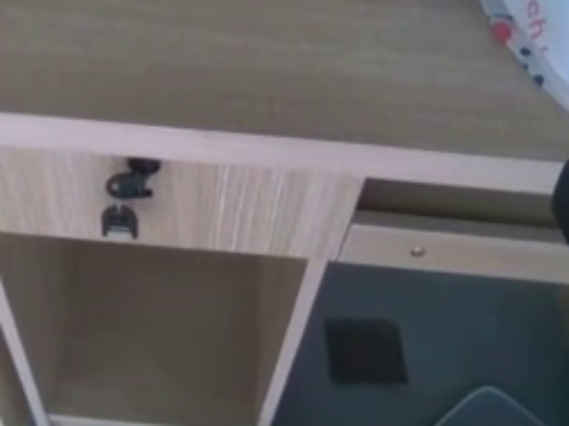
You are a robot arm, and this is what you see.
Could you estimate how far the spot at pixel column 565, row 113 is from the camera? about 49.3 centimeters
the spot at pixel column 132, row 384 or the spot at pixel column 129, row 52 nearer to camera the spot at pixel column 129, row 52
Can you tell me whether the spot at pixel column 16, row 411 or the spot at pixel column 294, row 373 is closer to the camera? the spot at pixel column 16, row 411
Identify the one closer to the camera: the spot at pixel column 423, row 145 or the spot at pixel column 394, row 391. the spot at pixel column 423, row 145
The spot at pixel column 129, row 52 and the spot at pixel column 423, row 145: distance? about 19.1 centimeters
